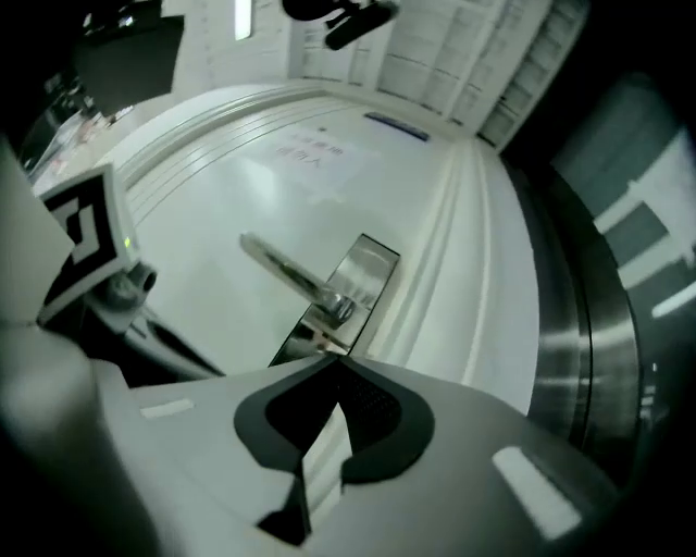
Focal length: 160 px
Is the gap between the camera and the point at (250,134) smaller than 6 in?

No.

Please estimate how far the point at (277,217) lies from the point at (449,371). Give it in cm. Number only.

30.4

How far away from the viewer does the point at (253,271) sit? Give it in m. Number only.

0.202

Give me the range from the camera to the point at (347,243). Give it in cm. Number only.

23.8

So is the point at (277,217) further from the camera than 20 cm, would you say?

Yes.

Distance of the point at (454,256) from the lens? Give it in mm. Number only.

205

